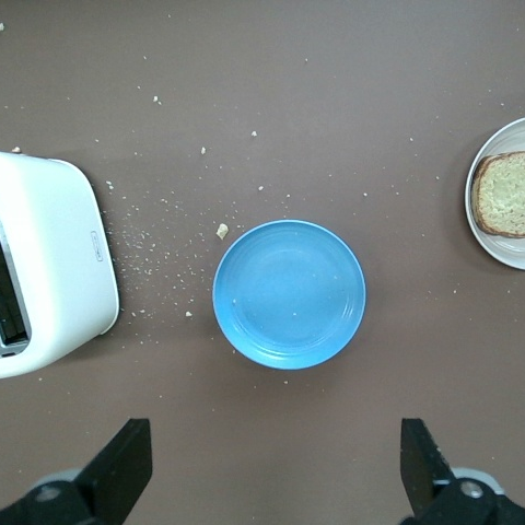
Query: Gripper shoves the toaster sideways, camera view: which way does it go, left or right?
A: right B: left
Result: B
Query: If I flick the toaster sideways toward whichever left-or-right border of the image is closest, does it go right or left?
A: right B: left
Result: B
